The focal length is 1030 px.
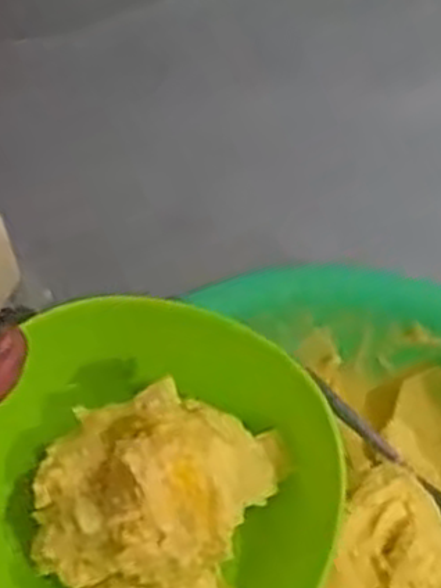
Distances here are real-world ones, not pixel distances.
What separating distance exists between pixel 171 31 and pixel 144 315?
1.222 feet

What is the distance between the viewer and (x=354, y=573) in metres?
0.51

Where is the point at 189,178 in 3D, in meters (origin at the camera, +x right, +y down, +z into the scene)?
(-0.021, -0.080, 0.735)

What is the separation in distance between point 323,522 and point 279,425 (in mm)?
48

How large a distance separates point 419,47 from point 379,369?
286 mm

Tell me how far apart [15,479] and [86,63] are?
39.7 cm

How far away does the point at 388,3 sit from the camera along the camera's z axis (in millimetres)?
763

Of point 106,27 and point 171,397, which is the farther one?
point 106,27

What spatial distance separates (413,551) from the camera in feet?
1.64

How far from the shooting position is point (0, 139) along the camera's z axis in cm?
73.8

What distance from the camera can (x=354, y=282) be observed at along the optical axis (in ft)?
1.74

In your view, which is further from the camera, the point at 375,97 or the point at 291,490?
the point at 375,97

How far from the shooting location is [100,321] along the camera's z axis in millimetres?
441

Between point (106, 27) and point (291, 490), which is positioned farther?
point (106, 27)

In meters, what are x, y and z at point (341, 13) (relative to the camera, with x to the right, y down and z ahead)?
(0.088, -0.200, 0.756)

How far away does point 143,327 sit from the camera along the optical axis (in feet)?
1.45

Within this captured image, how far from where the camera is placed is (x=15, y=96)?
73.7cm

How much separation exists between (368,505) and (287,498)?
82 mm

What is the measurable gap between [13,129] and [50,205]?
0.189 feet

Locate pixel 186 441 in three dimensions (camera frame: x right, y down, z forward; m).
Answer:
(-0.014, 0.061, 0.418)

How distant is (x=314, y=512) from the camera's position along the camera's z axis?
42.4cm
